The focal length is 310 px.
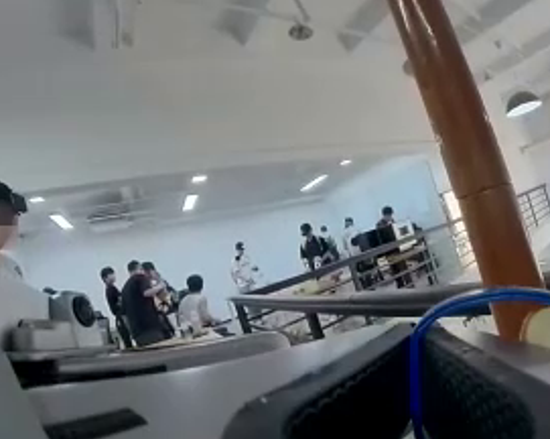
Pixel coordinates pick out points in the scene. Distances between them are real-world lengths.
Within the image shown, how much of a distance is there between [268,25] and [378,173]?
2.990 meters

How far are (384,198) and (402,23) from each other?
16.832 feet

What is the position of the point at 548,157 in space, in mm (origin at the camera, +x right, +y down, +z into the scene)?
(5688, -1253, 4681)

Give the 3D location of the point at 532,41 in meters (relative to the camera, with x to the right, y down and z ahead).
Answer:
(3.924, -2.955, 3.261)

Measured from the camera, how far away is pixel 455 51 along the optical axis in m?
0.124

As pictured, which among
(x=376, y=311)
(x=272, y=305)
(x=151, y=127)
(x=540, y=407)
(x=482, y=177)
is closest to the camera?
(x=540, y=407)

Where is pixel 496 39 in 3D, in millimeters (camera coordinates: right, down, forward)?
(3130, -2793, 3342)

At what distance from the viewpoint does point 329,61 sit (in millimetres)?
4019

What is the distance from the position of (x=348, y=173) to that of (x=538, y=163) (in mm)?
4444

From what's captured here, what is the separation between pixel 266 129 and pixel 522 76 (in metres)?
4.707

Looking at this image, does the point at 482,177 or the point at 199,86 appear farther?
the point at 199,86

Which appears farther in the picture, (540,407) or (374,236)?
(374,236)

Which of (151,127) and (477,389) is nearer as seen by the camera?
(477,389)

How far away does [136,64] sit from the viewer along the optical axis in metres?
3.441

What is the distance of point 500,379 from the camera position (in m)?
0.058

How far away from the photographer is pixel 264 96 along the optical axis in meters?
3.918

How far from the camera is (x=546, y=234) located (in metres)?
4.510

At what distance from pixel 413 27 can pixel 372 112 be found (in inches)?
183.29

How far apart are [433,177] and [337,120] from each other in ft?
6.700

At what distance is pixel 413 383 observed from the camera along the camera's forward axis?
0.093 metres

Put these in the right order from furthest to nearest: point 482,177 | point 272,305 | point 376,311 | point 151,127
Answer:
point 151,127
point 272,305
point 376,311
point 482,177

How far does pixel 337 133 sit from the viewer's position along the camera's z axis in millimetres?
4273

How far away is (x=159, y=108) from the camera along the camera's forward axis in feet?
11.773
